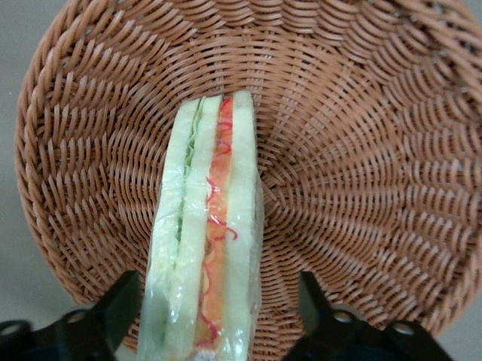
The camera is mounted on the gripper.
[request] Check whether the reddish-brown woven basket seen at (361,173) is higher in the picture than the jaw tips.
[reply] Yes
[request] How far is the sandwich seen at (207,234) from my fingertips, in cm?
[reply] 3.7
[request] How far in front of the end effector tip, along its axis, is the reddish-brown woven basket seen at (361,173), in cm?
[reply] 4.4
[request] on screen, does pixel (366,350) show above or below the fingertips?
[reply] Below
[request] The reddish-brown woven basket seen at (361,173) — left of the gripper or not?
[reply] No
